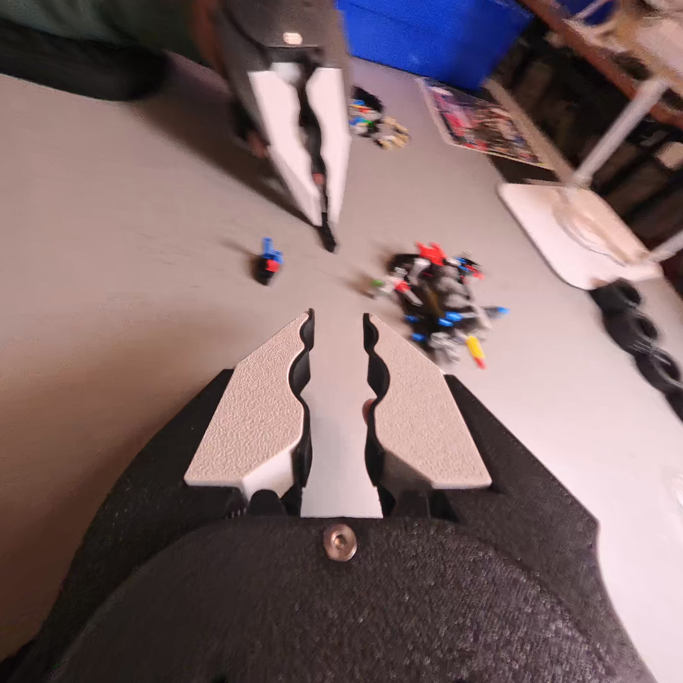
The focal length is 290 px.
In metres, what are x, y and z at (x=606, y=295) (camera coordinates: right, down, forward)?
(0.291, -0.050, 0.315)

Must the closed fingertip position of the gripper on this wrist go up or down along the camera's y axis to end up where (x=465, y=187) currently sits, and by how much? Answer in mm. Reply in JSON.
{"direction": "up", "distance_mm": 176}

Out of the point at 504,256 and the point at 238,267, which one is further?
the point at 504,256

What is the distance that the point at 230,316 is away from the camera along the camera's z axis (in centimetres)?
18.9

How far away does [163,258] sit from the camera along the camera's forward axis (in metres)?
0.193

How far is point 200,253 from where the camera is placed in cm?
20.4

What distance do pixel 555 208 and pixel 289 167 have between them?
0.380 m

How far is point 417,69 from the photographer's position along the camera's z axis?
45.8cm

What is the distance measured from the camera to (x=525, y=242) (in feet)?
1.110

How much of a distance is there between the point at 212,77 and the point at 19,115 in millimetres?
175

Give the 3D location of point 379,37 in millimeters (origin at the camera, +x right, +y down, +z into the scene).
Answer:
(54, -434, 409)

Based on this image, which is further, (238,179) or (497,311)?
(238,179)

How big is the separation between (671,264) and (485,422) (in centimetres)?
234.8

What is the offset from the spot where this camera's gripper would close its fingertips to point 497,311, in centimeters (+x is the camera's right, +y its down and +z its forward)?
(11.4, -0.8, 5.7)

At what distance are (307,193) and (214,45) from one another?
0.112 metres

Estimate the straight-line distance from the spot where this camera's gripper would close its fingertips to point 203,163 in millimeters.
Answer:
200

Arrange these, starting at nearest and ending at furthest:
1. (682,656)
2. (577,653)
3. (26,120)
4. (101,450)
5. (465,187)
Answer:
(577,653) < (101,450) < (682,656) < (26,120) < (465,187)

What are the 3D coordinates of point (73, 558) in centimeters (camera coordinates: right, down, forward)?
(-11.3, 9.1, 12.1)

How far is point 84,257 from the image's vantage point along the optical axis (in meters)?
0.178

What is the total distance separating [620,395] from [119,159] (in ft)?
1.552

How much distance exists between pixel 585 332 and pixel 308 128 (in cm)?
33.1

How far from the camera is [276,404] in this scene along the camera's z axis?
82mm

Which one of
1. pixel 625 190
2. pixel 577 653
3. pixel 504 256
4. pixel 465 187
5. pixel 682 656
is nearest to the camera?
pixel 577 653

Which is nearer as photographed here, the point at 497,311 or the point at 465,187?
the point at 497,311

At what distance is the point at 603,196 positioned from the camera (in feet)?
5.080

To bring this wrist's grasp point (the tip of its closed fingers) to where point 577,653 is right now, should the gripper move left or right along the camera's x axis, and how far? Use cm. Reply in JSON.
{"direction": "right", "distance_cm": 3.2}

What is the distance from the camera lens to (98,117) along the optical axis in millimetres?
230
